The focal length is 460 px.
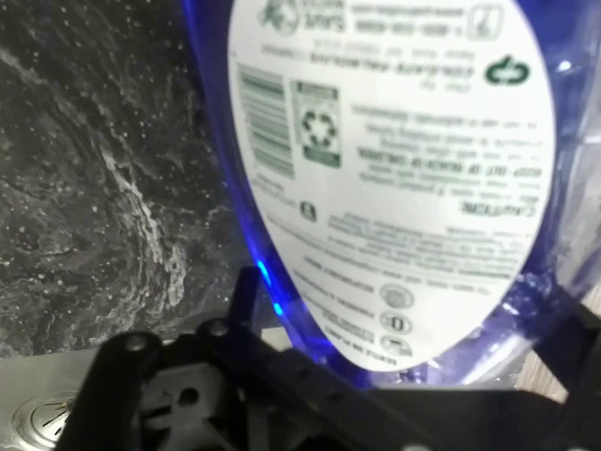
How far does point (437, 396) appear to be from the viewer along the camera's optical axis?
0.305 feet

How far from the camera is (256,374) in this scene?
0.091 m

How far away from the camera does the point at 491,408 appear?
90 millimetres

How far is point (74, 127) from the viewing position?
0.159m

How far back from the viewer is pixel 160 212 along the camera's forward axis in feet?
0.593

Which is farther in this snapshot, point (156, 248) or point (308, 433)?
point (156, 248)

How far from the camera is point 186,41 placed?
0.147m

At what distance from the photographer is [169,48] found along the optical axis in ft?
0.484

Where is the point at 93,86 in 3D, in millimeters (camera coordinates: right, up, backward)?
(-68, 46, -152)

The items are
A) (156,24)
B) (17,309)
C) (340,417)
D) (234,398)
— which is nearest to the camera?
(340,417)

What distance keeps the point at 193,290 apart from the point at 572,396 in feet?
0.508

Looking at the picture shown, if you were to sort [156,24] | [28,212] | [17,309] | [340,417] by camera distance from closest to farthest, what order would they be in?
[340,417] → [156,24] → [28,212] → [17,309]

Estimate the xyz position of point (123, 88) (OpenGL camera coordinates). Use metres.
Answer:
(-0.059, 0.045, -0.153)

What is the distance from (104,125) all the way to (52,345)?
11.5cm

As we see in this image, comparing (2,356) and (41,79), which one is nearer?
(41,79)

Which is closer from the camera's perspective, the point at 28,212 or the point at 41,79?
the point at 41,79

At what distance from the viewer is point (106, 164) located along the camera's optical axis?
0.167 m

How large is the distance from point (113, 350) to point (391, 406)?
2.47 inches

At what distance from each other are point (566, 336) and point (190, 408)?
105mm

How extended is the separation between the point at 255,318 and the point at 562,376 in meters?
0.089

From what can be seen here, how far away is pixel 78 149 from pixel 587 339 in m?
0.170

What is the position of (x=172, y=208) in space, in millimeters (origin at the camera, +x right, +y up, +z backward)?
(-50, 7, -180)

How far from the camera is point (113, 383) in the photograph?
0.094 m
